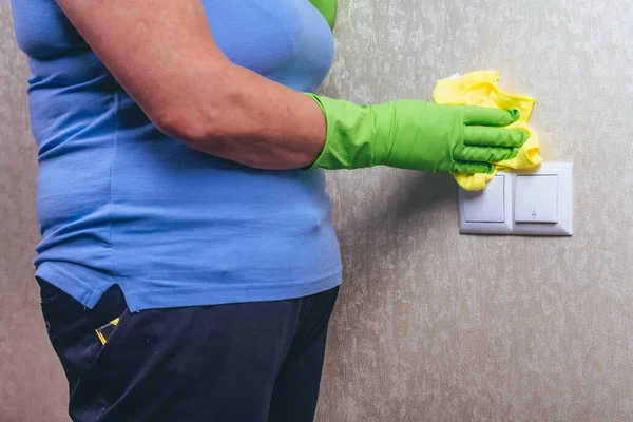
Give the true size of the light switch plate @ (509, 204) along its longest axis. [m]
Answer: 0.15 metres.
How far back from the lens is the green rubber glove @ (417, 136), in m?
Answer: 1.18 metres.
